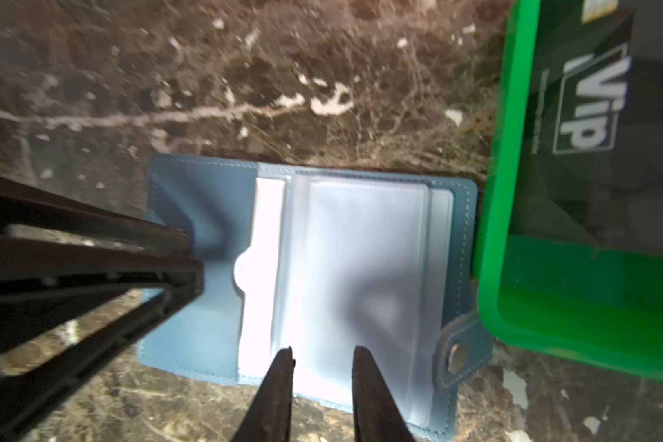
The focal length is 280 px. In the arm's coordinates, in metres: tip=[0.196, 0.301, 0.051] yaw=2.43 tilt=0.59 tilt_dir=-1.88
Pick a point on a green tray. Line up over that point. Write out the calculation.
Green tray: at (613, 310)
Where the gripper would land: (337, 324)
Gap right in the image ≈ 0.108 m
Gap up in the image ≈ 0.014 m
Image right, in the arm's axes = (cos(yaw), sin(yaw)) = (cos(2.43), sin(2.43)) = (-0.757, 0.653)
Image up, in the arm's axes = (-sin(yaw), cos(yaw)) = (-0.653, -0.757)
Move = gap right × image right + gap up × image up = 0.108 × (-0.757, 0.653) + 0.014 × (-0.653, -0.757) = (-0.091, 0.060) m
Target = tip + move = (0.196, 0.301) + (-0.091, 0.060) = (0.105, 0.361) m
Length of the move = √((-0.091)² + 0.060²) = 0.109 m
Lined up before the move (within 0.02 m)? 0.109 ≥ 0.02, so no
